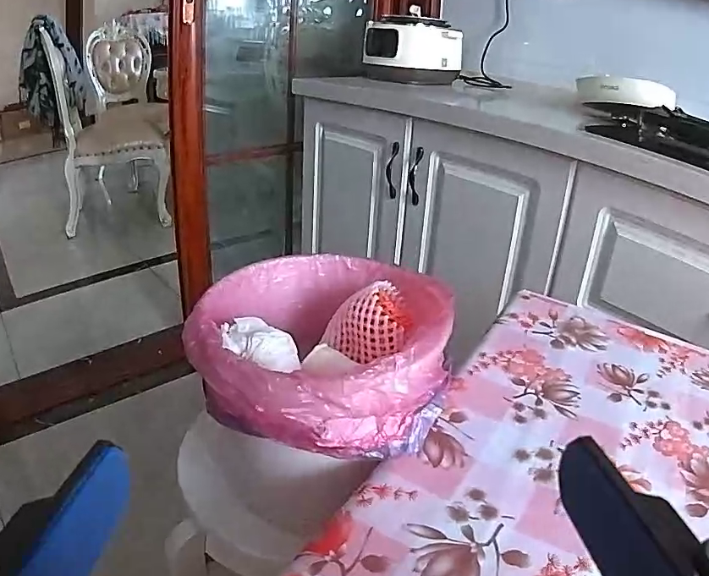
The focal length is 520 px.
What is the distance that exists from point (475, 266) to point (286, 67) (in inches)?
33.75

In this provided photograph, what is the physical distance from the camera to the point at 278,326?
1.943ft

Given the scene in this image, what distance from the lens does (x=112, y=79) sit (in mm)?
3021

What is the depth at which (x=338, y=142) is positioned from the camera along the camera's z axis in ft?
4.10

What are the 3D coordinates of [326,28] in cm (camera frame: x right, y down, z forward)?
(-8.5, -80.8, 148.6)

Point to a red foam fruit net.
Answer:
(373,323)

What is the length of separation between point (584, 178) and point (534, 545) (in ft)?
2.14

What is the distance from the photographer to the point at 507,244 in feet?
3.19

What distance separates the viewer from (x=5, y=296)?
5.797ft

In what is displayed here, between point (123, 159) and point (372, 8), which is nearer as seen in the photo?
point (372, 8)

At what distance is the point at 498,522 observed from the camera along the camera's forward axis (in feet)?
1.18

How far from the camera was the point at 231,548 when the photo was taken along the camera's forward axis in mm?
487

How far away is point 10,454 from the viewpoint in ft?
3.52

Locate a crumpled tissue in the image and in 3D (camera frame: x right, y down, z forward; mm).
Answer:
(259, 342), at (-82, 47, 445)

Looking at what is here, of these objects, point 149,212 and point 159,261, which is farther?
point 149,212

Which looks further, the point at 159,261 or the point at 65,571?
the point at 159,261

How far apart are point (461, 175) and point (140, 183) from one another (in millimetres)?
2540

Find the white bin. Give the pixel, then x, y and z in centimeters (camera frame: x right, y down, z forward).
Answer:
[263, 488], at (-8.7, 19.3, 47.3)

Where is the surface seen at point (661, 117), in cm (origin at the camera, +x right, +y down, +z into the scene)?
(58.7, -32.8, 84.0)

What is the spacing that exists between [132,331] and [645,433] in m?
1.58
